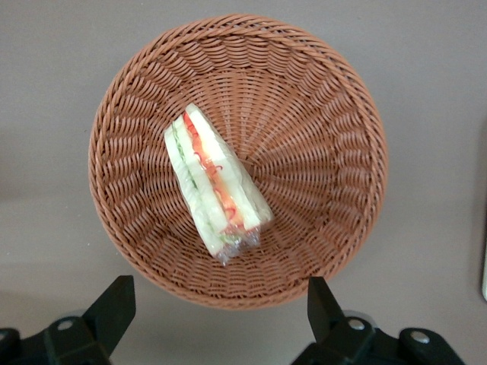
Query: how to center the jaws on the basket @ 319,122? left or right, up or down, how much
Result: right by 9.3 cm and up by 9.4 cm
Query: What distance along the pointing axis separates the jaws from the basket @ 319,122?
Result: approx. 17.0 cm
